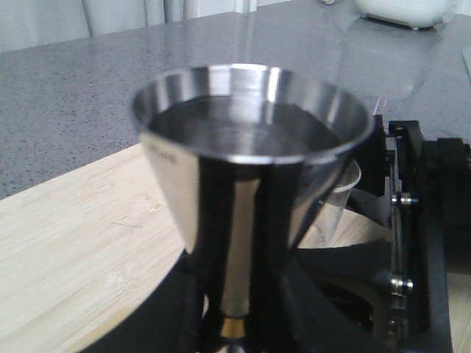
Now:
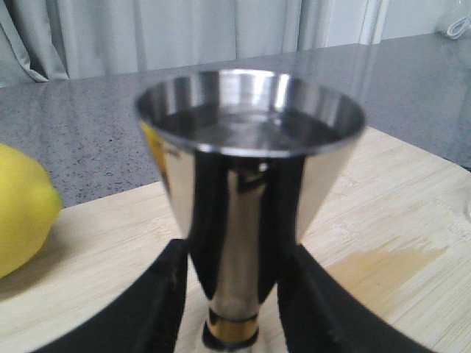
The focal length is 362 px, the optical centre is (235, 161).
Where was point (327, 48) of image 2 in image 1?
[201, 18]
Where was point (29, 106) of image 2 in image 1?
out of view
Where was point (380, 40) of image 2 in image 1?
[256, 6]
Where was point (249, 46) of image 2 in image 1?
[105, 21]
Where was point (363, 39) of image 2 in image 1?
[238, 7]
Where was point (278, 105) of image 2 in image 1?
moved
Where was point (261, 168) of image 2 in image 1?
moved
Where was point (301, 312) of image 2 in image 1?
on the gripper
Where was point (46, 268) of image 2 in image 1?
out of view
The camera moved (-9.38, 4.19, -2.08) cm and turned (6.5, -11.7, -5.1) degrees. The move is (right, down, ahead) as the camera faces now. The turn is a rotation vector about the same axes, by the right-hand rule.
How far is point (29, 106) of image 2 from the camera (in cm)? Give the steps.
In image 1: out of view, so can't triangulate
Depth ≈ 41.1 cm
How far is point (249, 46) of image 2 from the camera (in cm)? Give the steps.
In image 1: (105, 21)
Lens distortion: small
Corrected for the turn = (105, 21) rotated by (-6.5, 11.7, 5.1) degrees = (197, 65)
Parallax in x = 197 - 249 = -52 px
Pixels from centre = 197 - 235 = -38 px
Depth = (focal length · move right - pixels from centre · move ahead) / parallax = (362 · (-9.38) - (-38) · (-2.08)) / (-52) = (-3395.56 - 79.04) / (-52) = -3474.6 / (-52) = 66.8 cm
